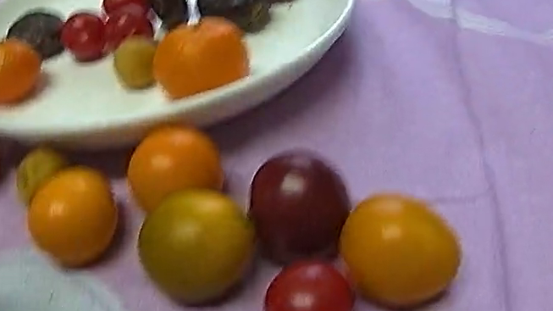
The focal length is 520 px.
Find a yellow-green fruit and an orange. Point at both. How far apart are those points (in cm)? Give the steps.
Yellow-green fruit: pixel (197, 241), depth ≈ 16.8 cm
Orange: pixel (174, 160), depth ≈ 19.5 cm
Offset across the image ≈ 3.0 cm
Depth offset = 19.5 - 16.8 = 2.7 cm
Total distance = sqrt(offset across the image^2 + depth offset^2) = sqrt(3.0^2 + 2.7^2) = 4.0 cm
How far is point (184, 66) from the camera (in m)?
0.23
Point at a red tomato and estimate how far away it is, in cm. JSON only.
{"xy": [311, 297], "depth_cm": 15.7}
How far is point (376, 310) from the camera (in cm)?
17.3
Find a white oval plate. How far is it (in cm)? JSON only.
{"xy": [80, 107], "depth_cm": 27.1}
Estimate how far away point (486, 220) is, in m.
0.19
